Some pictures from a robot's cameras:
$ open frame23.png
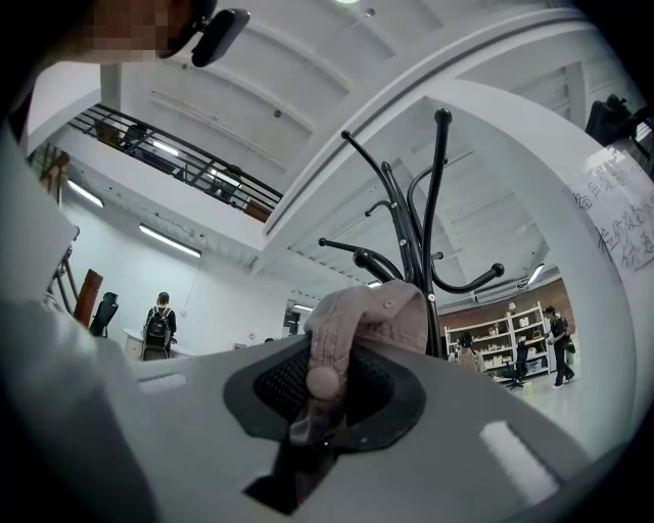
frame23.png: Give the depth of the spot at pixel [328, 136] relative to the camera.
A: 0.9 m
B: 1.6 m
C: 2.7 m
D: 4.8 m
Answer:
C
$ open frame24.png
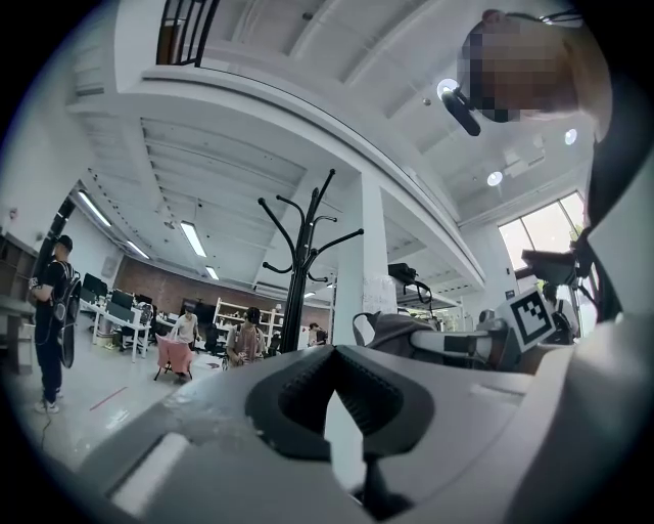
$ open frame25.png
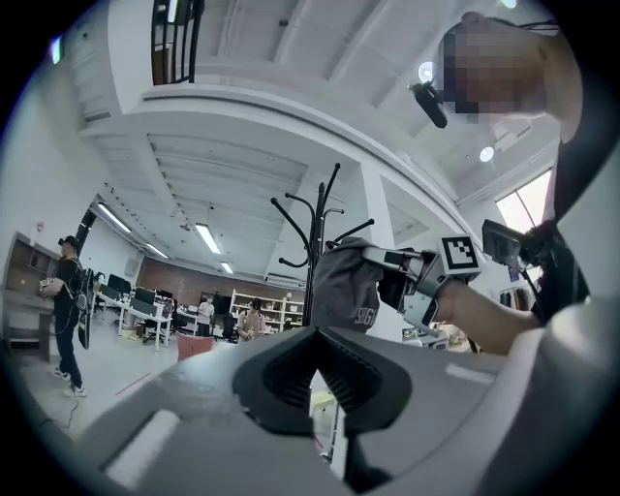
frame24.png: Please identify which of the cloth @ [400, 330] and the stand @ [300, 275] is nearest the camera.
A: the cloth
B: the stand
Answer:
A
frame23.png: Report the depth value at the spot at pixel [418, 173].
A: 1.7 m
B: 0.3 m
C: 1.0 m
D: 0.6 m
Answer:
C
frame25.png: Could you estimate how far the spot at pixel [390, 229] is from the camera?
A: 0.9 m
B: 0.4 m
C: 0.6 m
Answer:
A
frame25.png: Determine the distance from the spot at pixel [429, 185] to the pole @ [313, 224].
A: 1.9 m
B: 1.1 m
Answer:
A
